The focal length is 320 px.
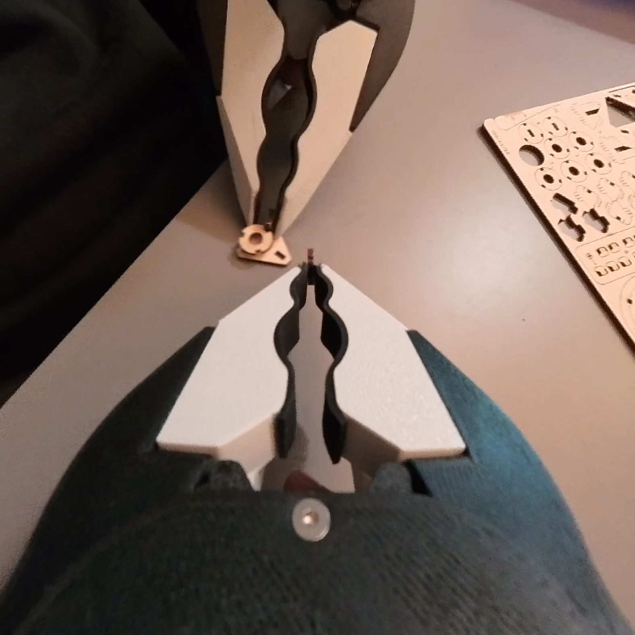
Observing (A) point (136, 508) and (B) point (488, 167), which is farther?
(B) point (488, 167)

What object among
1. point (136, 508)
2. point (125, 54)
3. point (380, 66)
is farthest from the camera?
point (125, 54)

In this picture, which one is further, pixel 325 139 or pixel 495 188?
pixel 495 188

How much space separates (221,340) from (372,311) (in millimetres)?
46

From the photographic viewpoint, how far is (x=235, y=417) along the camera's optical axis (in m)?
0.071

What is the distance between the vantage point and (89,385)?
0.496 ft

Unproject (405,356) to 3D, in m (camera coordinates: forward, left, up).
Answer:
(0.087, -0.023, -0.010)

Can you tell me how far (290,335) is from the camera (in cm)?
10.5

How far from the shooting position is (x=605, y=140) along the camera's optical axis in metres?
0.219

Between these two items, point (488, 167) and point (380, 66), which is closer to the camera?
point (380, 66)

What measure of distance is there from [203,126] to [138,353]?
0.147m

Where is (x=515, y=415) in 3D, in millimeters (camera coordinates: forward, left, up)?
(165, -98, -47)

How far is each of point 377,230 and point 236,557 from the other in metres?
0.171

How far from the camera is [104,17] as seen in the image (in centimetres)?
17.3

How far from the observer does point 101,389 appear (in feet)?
0.496

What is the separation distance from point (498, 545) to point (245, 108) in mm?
169

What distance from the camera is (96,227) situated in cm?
17.2

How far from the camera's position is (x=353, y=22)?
132 mm

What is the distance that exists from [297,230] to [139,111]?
0.115 m

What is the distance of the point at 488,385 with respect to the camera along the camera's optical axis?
16.8 cm

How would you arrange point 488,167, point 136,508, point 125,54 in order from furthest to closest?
point 488,167 > point 125,54 > point 136,508

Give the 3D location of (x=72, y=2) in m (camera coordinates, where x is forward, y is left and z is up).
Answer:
(0.171, 0.141, 0.182)

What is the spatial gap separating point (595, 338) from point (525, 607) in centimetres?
18.7
